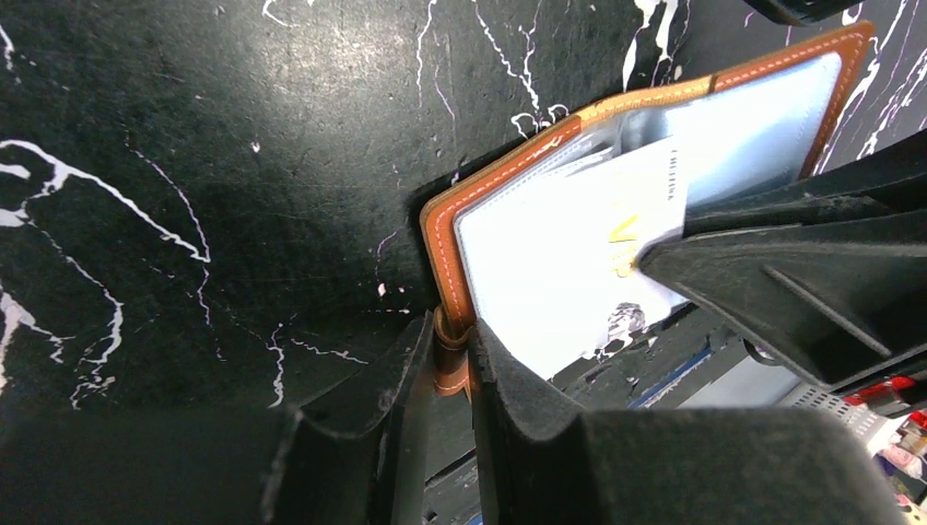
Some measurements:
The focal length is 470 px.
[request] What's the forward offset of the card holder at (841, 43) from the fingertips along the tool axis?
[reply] About 3.1 inches.
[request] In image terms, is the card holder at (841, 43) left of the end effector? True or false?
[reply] False.
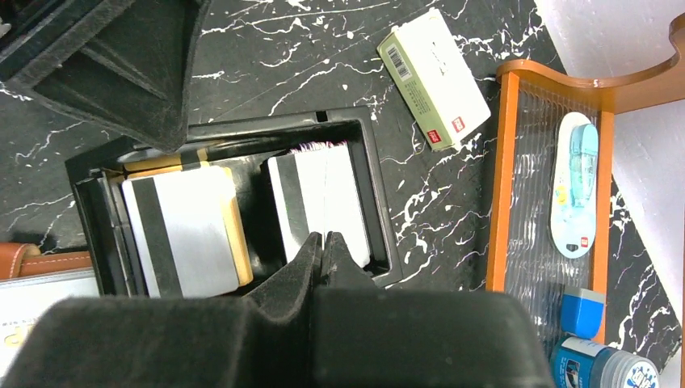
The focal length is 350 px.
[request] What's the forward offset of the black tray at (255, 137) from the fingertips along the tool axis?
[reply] About 3.2 inches.
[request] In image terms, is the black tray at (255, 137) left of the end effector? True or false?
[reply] True.
